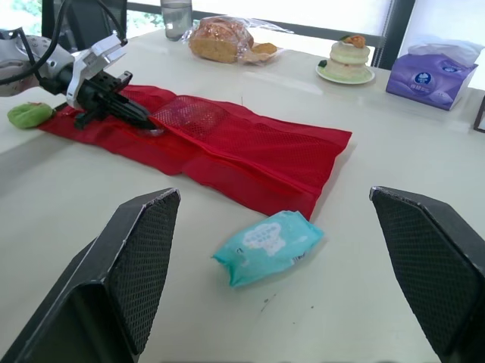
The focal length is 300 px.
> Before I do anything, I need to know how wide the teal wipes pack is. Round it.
around 5 centimetres
